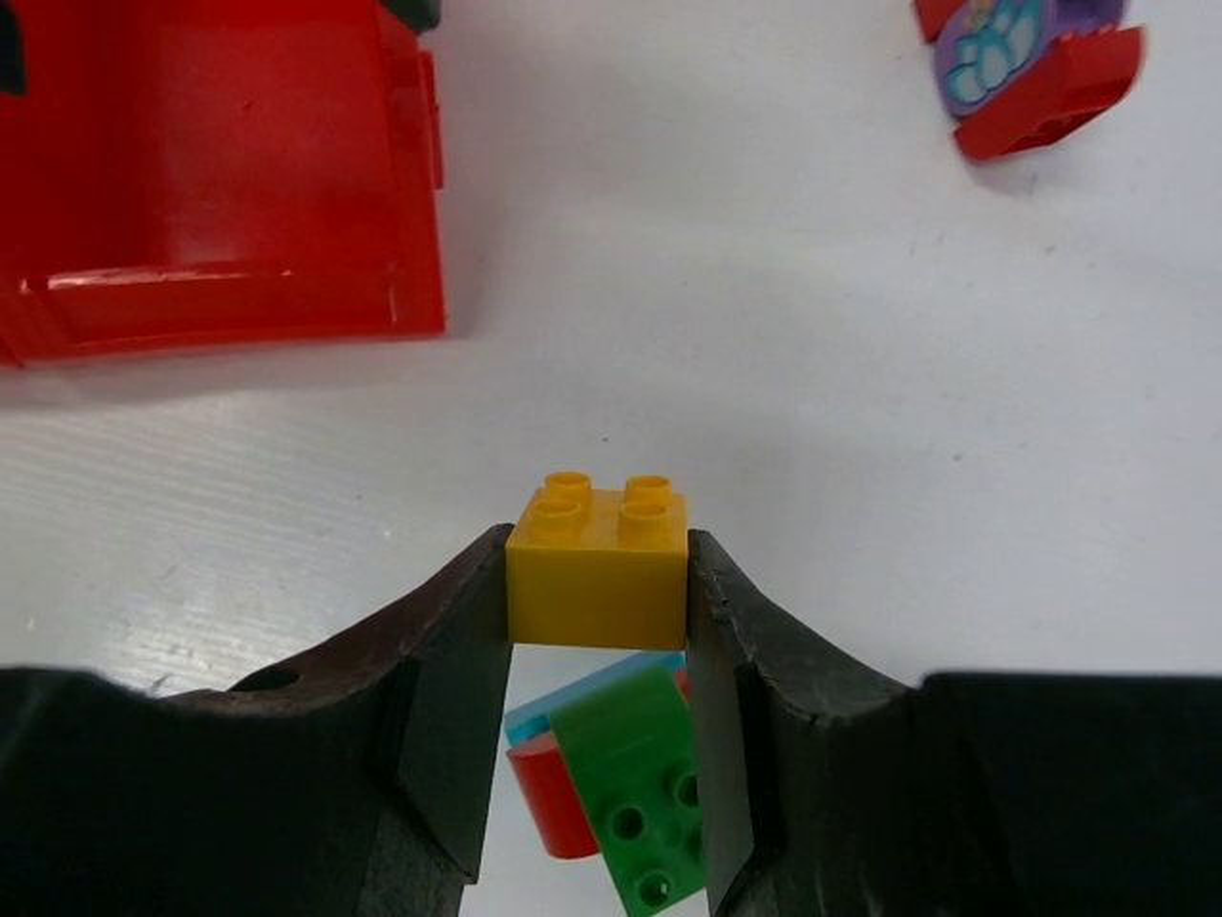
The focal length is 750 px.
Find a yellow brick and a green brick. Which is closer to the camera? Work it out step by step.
Yellow brick: at (596, 558), depth ~ 12.2 cm
Green brick: at (625, 736), depth ~ 17.7 cm
Compare the depths: 12.2 < 17.7
Closer: yellow brick
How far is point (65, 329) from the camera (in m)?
0.207
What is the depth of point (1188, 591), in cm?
30.8
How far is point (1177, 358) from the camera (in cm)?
31.5
